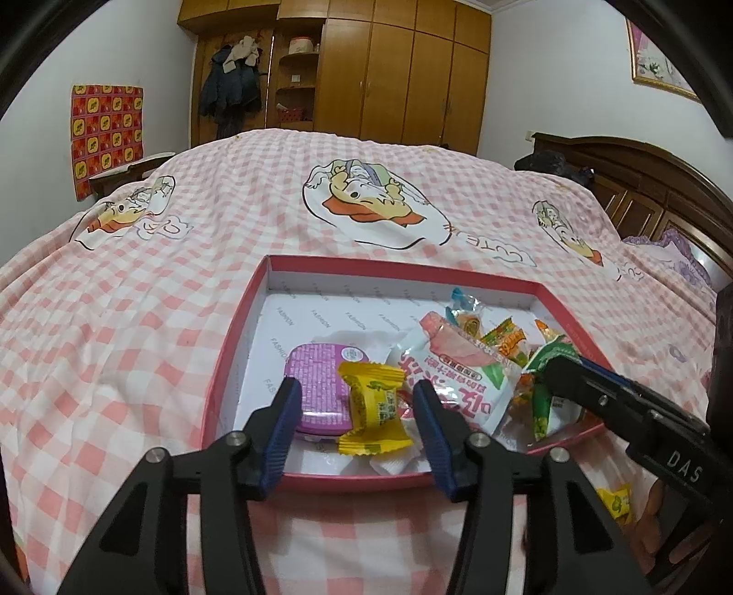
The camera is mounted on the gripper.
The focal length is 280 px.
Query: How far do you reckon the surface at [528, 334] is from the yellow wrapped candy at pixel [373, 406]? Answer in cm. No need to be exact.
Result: 20 cm
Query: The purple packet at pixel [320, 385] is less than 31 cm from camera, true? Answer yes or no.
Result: yes
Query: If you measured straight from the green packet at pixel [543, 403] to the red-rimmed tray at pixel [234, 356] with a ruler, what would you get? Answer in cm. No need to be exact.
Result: 18 cm
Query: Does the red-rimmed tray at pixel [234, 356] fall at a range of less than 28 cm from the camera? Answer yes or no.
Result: yes
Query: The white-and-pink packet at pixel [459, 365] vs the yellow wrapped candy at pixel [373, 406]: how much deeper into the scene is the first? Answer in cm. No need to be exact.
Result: 3 cm
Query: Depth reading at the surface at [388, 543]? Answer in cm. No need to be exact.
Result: 9 cm
